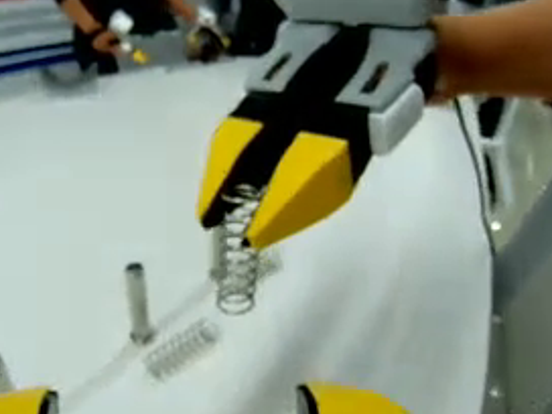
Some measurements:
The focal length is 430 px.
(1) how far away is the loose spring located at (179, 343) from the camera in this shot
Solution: Looks like 267mm.
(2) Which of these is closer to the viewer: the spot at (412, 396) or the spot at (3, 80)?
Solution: Closer: the spot at (412, 396)
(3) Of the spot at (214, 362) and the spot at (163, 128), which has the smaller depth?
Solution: Pretty sure it's the spot at (214, 362).
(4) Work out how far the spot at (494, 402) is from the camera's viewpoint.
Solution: I'd say 265mm.
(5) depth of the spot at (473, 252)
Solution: The spot at (473, 252) sits about 397mm away.
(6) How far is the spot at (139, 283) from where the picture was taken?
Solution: 242mm, roughly.
